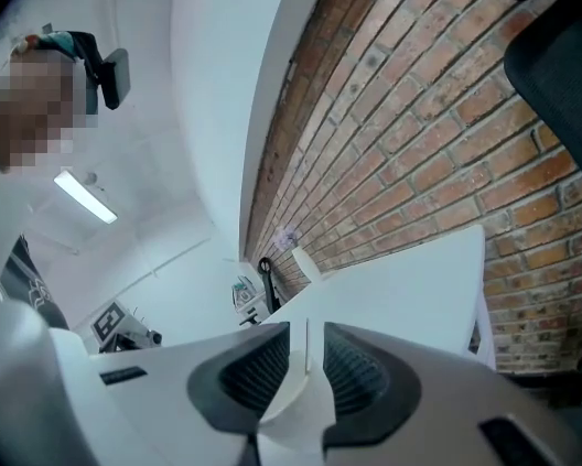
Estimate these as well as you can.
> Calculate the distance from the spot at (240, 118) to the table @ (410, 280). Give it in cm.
78.7 cm
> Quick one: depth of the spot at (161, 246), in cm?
274.1 cm
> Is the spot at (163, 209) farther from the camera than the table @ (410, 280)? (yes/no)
yes
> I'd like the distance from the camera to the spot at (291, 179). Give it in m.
0.784 m
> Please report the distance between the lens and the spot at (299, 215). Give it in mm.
885 mm
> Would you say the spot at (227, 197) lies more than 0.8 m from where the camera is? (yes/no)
yes
